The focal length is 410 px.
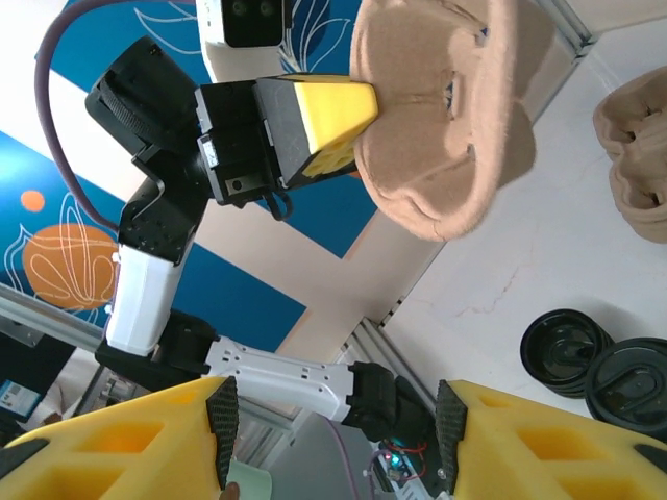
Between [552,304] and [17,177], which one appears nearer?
[552,304]

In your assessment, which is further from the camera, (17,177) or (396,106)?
(17,177)

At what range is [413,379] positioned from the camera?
682 mm

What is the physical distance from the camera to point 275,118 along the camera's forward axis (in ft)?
0.712

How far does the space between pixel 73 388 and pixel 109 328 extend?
622mm

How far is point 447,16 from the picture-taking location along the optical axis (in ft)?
0.550

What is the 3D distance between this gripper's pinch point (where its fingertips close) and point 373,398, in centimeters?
47.4

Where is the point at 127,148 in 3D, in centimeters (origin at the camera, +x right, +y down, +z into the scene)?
(-15.5, -7.7, 30.9)

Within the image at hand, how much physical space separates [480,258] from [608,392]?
393 millimetres

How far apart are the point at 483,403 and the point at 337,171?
0.632 feet

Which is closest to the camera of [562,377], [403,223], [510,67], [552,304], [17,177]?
[510,67]

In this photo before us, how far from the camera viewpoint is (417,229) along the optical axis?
6.68 inches

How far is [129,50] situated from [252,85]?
0.333ft

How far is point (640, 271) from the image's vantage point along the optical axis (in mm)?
476

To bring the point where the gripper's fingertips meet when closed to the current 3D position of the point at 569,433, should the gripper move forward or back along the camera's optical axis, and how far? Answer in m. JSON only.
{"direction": "back", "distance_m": 0.026}

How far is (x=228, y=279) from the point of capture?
2.620ft

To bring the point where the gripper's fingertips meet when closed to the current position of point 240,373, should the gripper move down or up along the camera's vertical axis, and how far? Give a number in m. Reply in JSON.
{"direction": "down", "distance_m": 0.120}

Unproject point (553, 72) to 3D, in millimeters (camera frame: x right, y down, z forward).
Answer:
(468, -374, 853)

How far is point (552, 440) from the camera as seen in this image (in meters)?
0.071

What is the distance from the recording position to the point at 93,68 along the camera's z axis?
0.639 metres

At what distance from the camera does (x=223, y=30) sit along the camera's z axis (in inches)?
8.69

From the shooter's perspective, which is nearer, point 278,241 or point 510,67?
point 510,67

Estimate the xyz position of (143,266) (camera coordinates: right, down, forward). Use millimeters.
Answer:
(-168, 14, 364)

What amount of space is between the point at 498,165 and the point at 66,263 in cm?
78.3

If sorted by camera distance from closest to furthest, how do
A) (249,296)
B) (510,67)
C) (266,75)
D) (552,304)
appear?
(510,67) → (266,75) → (552,304) → (249,296)

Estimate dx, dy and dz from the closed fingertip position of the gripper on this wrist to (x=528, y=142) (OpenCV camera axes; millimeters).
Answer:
(74, -75, 61)

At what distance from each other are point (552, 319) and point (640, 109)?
0.947 ft
